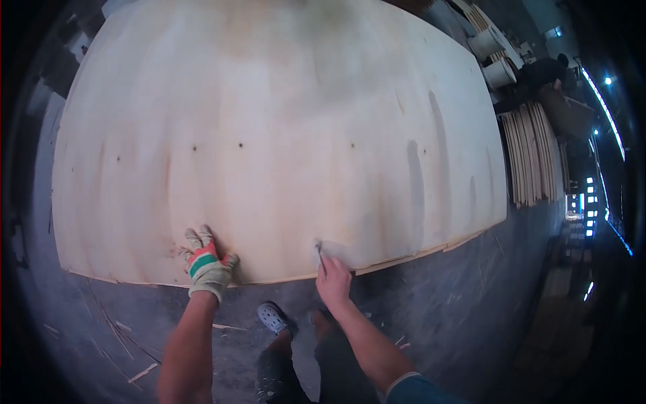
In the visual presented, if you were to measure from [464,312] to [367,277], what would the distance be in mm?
1831

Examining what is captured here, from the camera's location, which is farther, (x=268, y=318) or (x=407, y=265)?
(x=407, y=265)

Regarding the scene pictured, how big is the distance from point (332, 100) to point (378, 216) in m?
0.391

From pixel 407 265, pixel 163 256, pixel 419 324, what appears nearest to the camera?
pixel 163 256

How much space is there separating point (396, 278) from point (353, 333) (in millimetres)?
1085

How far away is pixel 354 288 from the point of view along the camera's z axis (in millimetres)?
1193

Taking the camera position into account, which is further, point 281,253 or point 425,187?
point 425,187

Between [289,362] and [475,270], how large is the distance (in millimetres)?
2251

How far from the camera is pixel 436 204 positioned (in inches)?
28.70

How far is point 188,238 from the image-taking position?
43.2 centimetres

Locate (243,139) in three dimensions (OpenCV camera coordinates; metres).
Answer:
(-0.214, -0.150, 0.507)

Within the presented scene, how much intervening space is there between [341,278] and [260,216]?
25.8cm

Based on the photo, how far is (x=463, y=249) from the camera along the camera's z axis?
1671 mm

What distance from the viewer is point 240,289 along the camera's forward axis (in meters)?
0.981

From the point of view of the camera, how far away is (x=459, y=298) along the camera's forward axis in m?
1.704

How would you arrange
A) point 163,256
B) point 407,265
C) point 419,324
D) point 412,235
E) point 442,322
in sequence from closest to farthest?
point 163,256 < point 412,235 < point 407,265 < point 419,324 < point 442,322

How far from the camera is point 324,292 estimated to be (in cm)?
45.9

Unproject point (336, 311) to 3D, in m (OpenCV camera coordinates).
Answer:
(0.030, 0.271, 0.430)

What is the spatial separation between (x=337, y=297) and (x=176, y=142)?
0.571m

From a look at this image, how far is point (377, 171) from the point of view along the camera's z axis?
633 millimetres

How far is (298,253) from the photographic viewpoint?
55.6 centimetres

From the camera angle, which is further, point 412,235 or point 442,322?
point 442,322

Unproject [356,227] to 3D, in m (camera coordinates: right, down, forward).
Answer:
(0.098, 0.094, 0.609)
